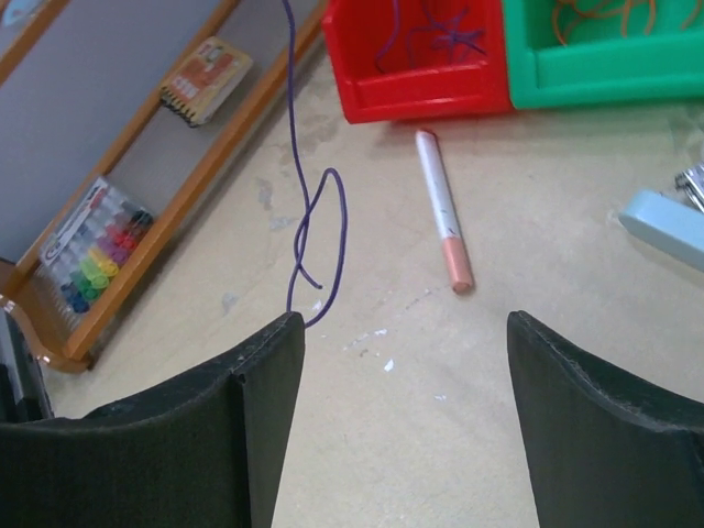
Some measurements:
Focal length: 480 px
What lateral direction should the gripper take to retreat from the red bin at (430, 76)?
left
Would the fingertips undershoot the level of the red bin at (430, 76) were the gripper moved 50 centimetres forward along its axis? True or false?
false
